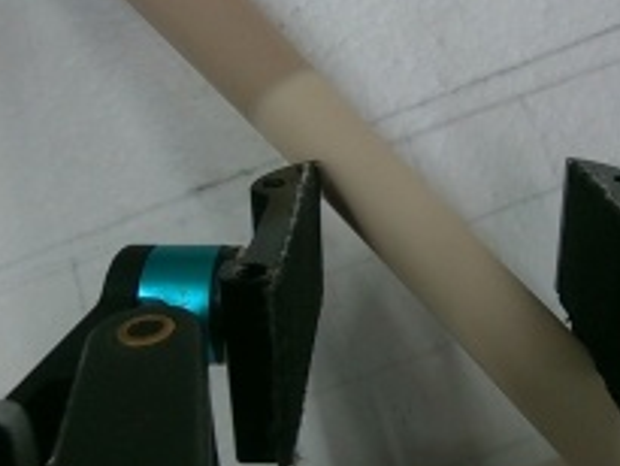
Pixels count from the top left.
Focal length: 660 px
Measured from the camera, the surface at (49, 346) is 5.3 inches away.
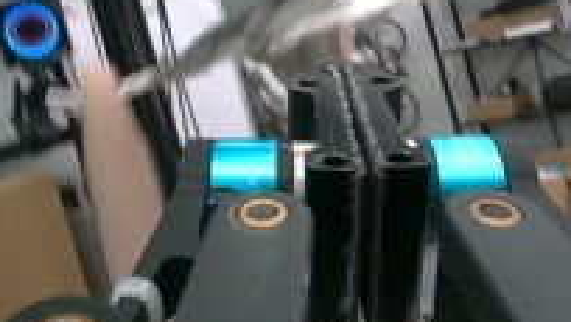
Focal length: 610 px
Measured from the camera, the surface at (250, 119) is 97.9 inches away.
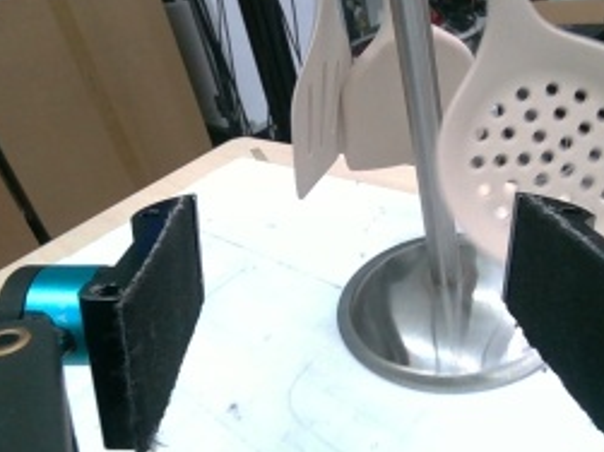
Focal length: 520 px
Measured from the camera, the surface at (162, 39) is 77.1 inches away.
